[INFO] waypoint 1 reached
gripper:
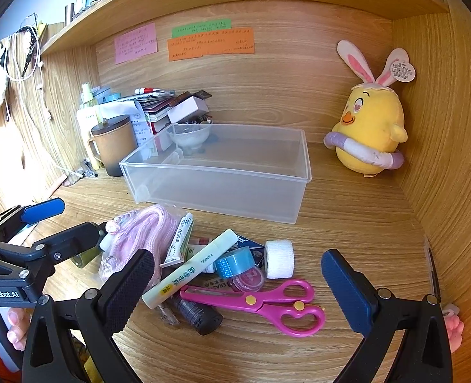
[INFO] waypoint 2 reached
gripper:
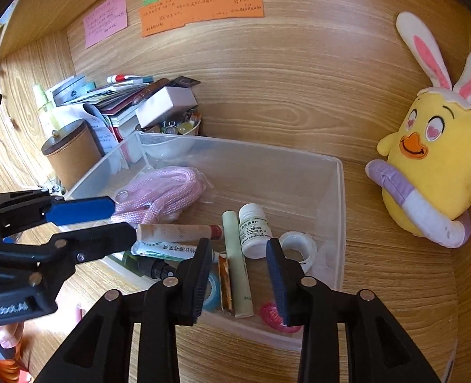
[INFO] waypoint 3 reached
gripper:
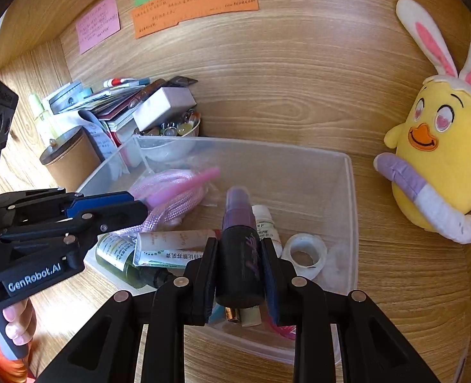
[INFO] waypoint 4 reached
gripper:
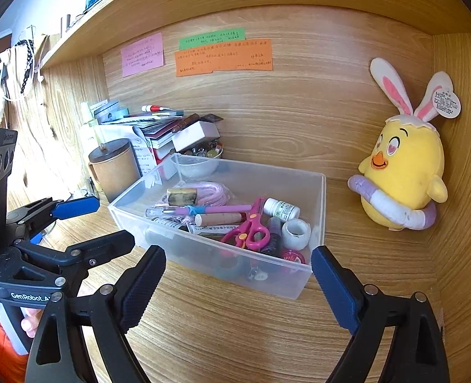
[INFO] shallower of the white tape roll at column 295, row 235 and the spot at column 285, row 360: The spot at column 285, row 360
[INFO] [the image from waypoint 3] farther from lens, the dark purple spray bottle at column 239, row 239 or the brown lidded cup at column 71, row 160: The brown lidded cup
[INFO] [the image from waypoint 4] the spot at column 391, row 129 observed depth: 0.214 m
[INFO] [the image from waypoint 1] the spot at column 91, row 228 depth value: 0.111 m
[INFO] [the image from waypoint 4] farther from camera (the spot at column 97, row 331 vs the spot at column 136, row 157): The spot at column 136, row 157
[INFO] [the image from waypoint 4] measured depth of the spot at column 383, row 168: 0.220 m
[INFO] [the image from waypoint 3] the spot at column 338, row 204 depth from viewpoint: 0.153 m
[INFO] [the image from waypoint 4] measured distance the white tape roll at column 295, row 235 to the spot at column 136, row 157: 0.347 m
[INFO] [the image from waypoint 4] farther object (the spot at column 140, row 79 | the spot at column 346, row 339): The spot at column 140, row 79
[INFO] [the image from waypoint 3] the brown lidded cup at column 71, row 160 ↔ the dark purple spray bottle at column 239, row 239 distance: 0.269 m
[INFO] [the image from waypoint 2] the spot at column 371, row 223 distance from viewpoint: 0.199 m
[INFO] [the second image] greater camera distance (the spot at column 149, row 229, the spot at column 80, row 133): The spot at column 80, row 133
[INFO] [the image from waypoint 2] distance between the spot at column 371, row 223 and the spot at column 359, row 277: 0.076 m
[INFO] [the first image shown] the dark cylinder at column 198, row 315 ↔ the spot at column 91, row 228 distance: 0.107 m
